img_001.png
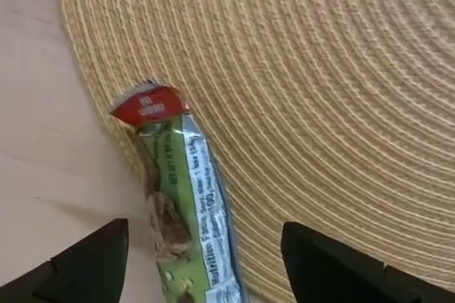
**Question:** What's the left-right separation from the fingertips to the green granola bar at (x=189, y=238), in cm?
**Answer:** Left: 0.7cm.

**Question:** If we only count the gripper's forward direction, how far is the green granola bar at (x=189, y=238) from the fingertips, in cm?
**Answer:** 1.1cm.

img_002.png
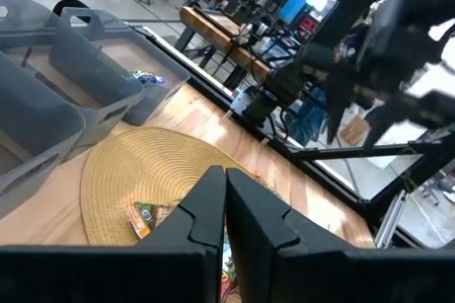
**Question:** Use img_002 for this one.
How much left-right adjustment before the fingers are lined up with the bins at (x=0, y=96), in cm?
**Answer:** Left: 20.5cm.

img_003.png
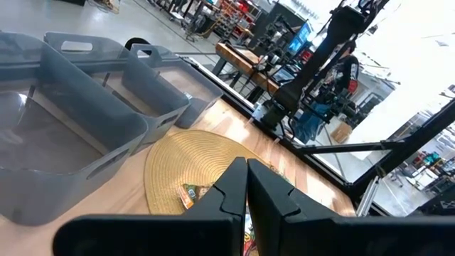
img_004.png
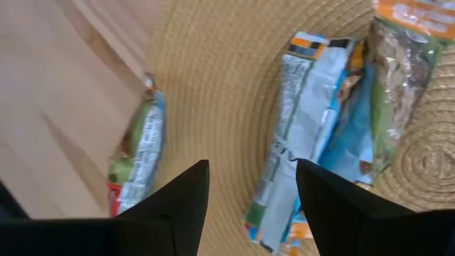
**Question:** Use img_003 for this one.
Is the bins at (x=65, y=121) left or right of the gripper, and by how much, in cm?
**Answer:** Left: 23.9cm.

